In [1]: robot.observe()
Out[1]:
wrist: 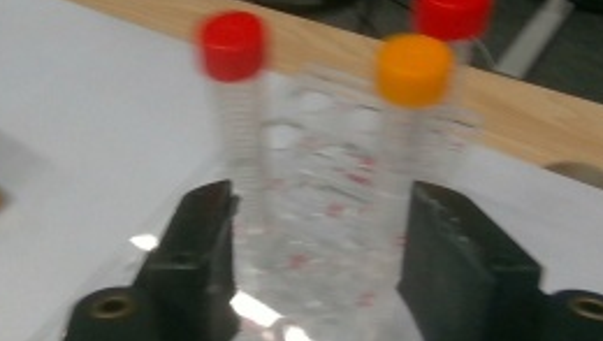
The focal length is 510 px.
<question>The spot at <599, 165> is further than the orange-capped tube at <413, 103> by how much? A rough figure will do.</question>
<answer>~0.16 m</answer>
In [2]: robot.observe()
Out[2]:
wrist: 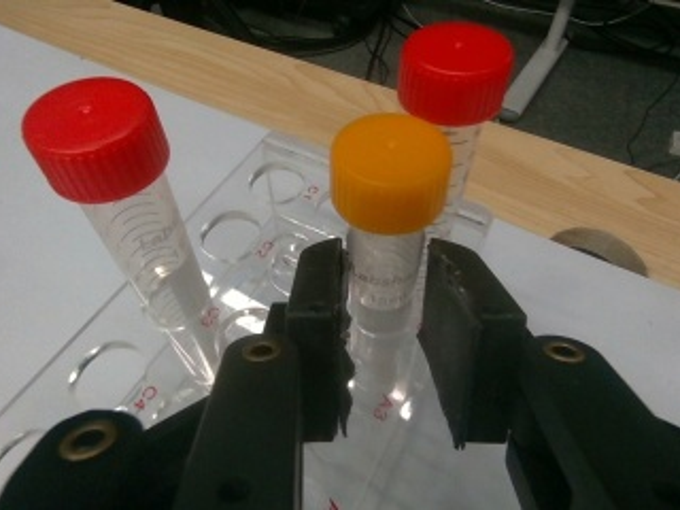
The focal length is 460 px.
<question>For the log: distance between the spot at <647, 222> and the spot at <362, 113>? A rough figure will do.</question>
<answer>~0.18 m</answer>
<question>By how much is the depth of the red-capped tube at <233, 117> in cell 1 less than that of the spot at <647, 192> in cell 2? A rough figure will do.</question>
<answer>0.11 m</answer>
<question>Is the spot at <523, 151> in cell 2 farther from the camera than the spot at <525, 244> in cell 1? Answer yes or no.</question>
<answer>yes</answer>
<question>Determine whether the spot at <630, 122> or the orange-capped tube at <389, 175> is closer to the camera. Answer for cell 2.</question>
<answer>the orange-capped tube at <389, 175></answer>
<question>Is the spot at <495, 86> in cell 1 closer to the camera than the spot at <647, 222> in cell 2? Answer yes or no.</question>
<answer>no</answer>
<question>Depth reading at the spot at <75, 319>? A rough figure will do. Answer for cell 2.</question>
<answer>~0.20 m</answer>
